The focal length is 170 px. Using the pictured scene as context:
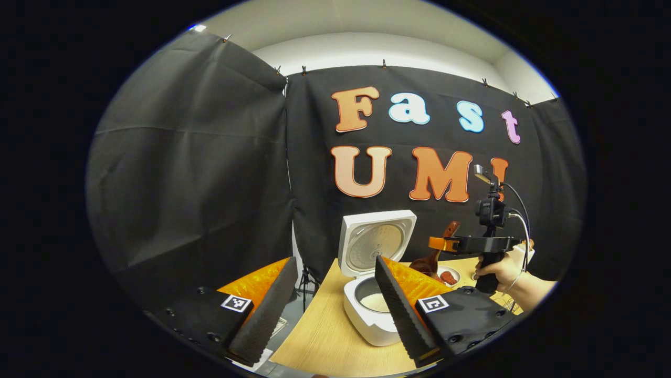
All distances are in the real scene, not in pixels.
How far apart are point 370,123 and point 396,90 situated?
303mm

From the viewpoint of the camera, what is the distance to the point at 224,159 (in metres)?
0.560

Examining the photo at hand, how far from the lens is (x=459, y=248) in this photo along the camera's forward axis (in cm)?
17.9

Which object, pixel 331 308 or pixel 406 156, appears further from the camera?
pixel 406 156

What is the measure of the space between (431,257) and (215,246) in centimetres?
70.2

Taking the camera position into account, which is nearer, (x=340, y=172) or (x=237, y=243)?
(x=237, y=243)

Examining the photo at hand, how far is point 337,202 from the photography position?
977 millimetres

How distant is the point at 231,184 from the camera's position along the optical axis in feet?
1.959

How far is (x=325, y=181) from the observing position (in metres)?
1.002

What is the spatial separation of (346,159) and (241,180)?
558 millimetres

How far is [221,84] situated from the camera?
17.83 inches

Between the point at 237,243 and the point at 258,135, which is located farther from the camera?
the point at 258,135

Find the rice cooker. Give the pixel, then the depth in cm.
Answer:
[371,310], 33.1 cm

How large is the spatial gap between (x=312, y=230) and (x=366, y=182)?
500 millimetres

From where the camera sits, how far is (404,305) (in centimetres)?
6.8

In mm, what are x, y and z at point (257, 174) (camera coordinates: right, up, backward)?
(-384, 79, -755)

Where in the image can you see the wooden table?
(328, 344)

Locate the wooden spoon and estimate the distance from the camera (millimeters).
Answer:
(431, 258), 277 millimeters

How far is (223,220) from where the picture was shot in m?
0.545

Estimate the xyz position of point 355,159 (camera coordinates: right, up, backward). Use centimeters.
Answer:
(10.8, 18.3, -90.3)
